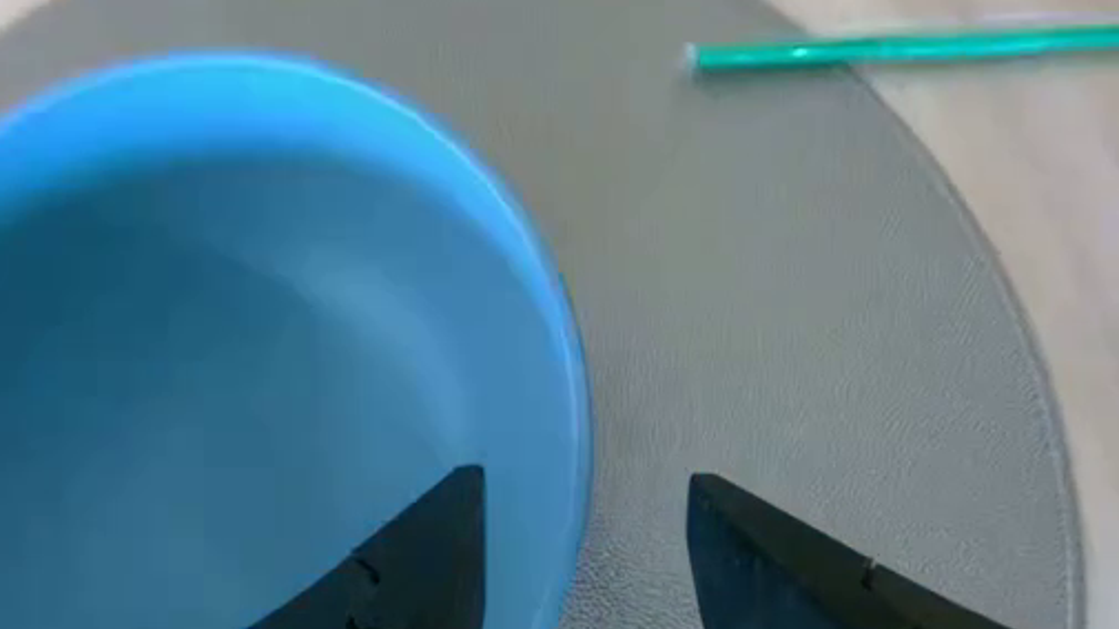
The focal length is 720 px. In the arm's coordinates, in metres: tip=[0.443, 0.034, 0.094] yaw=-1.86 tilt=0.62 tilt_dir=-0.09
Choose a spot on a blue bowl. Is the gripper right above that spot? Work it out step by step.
Blue bowl: pixel (200, 315)
Spot straight below the gripper: (614, 528)
Gap right in the picture ≈ -0.100 m
Gap up in the picture ≈ 0.053 m
Picture right, in the arm's axes = (cos(yaw), sin(yaw)) = (cos(-1.86), sin(-1.86)) = (-0.285, -0.958)
Picture up, in the arm's axes = (-sin(yaw), cos(yaw)) = (0.958, -0.285)
Move = gap right · picture right + gap up · picture up = -0.100 · (-0.285, -0.958) + 0.053 · (0.958, -0.285) = (0.079, 0.081) m
Goal = tip + move = (0.443, 0.034) + (0.079, 0.081) = (0.522, 0.115) m
Distance to move = √(0.079² + 0.081²) = 0.113 m
Lined up (within 0.02 m)? 0.113 ≥ 0.02, so no
